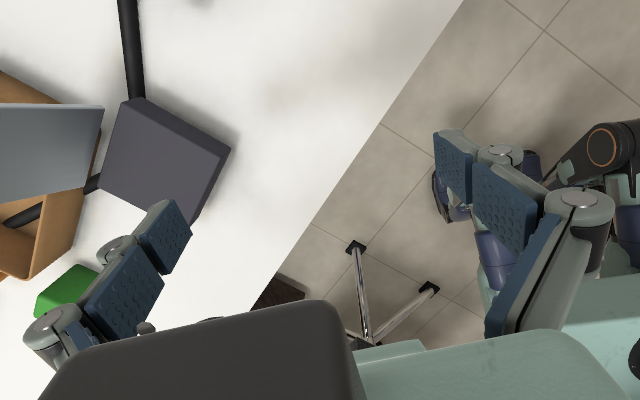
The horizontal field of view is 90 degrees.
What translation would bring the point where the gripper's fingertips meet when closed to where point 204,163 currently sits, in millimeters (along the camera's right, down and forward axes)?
(-92, -24, 105)

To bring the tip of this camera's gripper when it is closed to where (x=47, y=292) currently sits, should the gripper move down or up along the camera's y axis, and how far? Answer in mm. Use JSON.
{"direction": "down", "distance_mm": 109}

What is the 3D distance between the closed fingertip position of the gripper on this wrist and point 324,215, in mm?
1038

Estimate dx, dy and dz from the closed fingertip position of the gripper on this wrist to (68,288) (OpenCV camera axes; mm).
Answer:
(-279, 108, 194)

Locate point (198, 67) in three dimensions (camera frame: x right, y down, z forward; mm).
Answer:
(-108, -118, 285)

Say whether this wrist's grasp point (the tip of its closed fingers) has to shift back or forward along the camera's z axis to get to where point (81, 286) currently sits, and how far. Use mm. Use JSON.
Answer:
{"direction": "forward", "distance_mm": 203}

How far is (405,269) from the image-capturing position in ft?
4.24

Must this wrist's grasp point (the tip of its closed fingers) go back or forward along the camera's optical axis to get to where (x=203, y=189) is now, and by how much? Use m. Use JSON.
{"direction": "forward", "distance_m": 0.116}

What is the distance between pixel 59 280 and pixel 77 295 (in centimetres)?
2.8

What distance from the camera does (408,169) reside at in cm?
110.4

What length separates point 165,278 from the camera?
1.308ft

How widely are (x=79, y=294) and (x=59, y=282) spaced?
0.085 feet

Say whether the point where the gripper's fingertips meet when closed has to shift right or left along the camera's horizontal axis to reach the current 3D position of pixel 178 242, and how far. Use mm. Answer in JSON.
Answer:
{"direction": "left", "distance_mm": 66}

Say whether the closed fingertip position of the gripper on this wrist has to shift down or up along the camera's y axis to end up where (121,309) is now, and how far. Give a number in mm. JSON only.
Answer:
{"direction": "down", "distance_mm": 48}

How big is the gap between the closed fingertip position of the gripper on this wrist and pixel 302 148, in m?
0.15

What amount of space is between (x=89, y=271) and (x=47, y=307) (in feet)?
0.18

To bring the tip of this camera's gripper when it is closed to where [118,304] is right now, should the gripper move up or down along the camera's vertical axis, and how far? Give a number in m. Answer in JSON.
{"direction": "down", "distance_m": 0.046}

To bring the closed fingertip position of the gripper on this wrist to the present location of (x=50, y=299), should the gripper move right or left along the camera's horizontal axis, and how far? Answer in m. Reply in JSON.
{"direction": "left", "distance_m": 0.285}

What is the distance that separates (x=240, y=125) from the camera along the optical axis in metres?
0.31

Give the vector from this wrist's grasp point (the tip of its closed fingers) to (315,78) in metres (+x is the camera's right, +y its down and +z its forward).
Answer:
(0.004, -0.100, 0.110)
